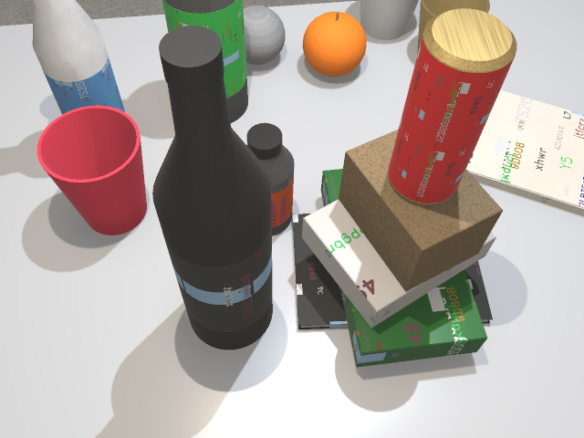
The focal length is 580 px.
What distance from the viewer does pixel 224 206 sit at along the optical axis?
0.346m

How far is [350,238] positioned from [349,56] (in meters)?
0.262

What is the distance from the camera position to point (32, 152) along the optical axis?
0.628 metres

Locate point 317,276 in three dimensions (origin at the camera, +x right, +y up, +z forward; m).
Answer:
(0.023, -0.054, 0.542)

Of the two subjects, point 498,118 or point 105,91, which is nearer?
point 105,91

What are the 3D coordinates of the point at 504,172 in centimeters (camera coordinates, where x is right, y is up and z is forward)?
(22.2, 4.8, 61.2)

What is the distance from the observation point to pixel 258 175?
1.185ft

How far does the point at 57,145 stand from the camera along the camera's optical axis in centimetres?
52.7

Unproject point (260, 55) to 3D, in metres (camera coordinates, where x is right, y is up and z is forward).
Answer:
(-0.036, 0.189, 0.673)

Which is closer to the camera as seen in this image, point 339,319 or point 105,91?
point 339,319

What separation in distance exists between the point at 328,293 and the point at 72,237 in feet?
0.838

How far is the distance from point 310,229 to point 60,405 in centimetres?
25.2

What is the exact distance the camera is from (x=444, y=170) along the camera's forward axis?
15.39 inches

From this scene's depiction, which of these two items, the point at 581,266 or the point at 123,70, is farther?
the point at 123,70

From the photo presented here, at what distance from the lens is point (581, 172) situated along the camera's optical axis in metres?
0.615

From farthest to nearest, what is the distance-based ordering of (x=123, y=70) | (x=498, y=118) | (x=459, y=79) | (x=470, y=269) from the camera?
(x=123, y=70)
(x=498, y=118)
(x=470, y=269)
(x=459, y=79)

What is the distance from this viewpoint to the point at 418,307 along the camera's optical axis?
1.610 ft

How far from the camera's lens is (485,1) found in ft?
2.182

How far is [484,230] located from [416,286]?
2.68 inches

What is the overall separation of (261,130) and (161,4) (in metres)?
1.861

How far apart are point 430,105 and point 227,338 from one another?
0.256 meters

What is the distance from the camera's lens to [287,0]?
2.180 m

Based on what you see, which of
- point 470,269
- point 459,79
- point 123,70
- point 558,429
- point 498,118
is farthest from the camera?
point 123,70
